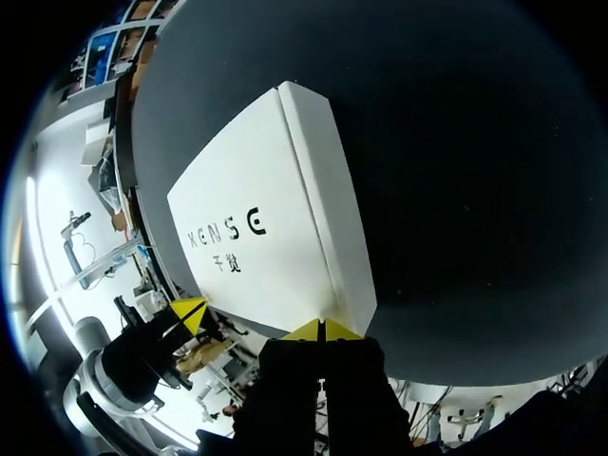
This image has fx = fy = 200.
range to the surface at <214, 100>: 0.138 meters
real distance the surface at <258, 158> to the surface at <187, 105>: 0.205 meters
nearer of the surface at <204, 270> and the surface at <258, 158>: The surface at <258, 158>
